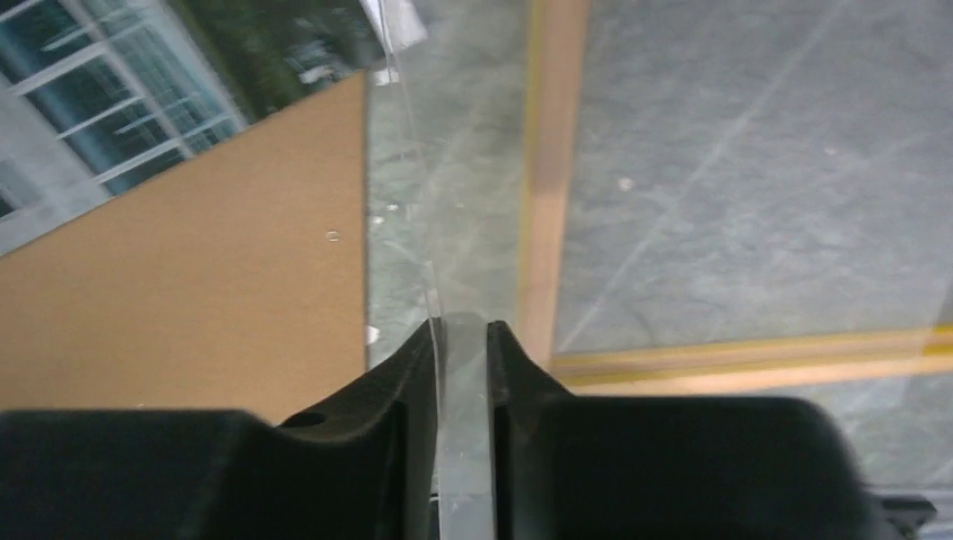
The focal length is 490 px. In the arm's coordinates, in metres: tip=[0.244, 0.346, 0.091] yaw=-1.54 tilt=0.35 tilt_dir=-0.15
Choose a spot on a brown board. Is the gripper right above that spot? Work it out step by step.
Brown board: at (183, 303)
Going straight down, the gripper lands at: (461, 218)
Offset right in the picture ~ -0.127 m
Offset up in the picture ~ -0.033 m
Picture right, in the arm's axes = (cos(yaw), sin(yaw)) = (cos(-1.54), sin(-1.54)) = (0.031, -1.000)
Picture up, in the arm's axes = (-sin(yaw), cos(yaw)) = (1.000, 0.031)
Move = offset right * picture right + offset up * picture up = -0.127 * (0.031, -1.000) + (-0.033) * (1.000, 0.031) = (-0.037, 0.126) m
New position = tip + move = (0.244, 0.346) + (-0.037, 0.126) = (0.207, 0.472) m
Distance to move = sqrt((-0.037)**2 + 0.126**2) = 0.131 m
Lined up (within 0.02 m)? 0.131 >= 0.02, so no
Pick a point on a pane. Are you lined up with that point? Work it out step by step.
Pane: at (107, 143)
Going straight down, the gripper lands at: (461, 218)
Offset right in the picture ~ -0.132 m
Offset up in the picture ~ 0.041 m
Picture right, in the arm's axes = (cos(yaw), sin(yaw)) = (cos(-1.54), sin(-1.54)) = (0.031, -1.000)
Picture up, in the arm's axes = (-sin(yaw), cos(yaw)) = (1.000, 0.031)
Move = offset right * picture right + offset up * picture up = -0.132 * (0.031, -1.000) + 0.041 * (1.000, 0.031) = (0.037, 0.133) m
New position = tip + move = (0.244, 0.346) + (0.037, 0.133) = (0.281, 0.479) m
Distance to move = sqrt(0.037**2 + 0.133**2) = 0.138 m
Lined up (within 0.02 m)? 0.138 >= 0.02, so no
